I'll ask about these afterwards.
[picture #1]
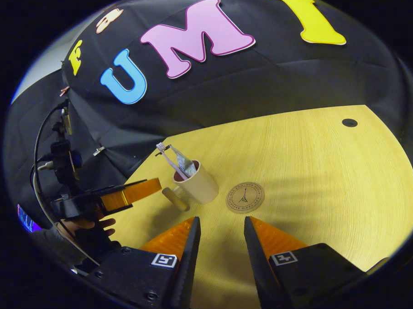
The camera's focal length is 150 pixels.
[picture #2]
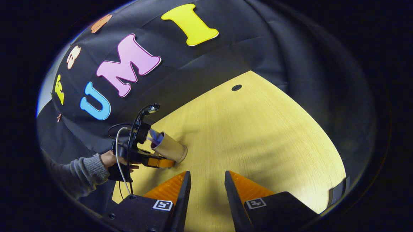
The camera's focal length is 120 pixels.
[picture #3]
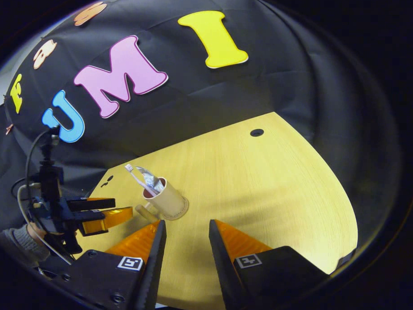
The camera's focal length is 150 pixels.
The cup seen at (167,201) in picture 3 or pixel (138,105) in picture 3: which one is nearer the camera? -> The cup seen at (167,201) in picture 3.
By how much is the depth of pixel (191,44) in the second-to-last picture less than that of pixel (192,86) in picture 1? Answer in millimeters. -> 83 millimetres.
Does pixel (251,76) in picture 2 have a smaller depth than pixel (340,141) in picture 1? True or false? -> False.
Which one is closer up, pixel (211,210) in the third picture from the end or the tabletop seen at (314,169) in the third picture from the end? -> The tabletop seen at (314,169) in the third picture from the end.
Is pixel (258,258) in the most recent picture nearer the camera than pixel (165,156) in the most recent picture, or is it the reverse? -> Pixel (258,258) in the most recent picture.
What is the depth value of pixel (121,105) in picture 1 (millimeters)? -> 718 millimetres.
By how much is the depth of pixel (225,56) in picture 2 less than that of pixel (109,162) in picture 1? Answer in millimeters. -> 530 millimetres.
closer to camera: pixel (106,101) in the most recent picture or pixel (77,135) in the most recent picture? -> Pixel (106,101) in the most recent picture.
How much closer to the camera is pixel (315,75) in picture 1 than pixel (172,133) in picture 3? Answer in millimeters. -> 347 millimetres.
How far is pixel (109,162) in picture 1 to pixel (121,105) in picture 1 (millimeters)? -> 589 millimetres.
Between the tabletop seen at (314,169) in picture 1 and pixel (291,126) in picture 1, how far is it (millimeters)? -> 218 millimetres.
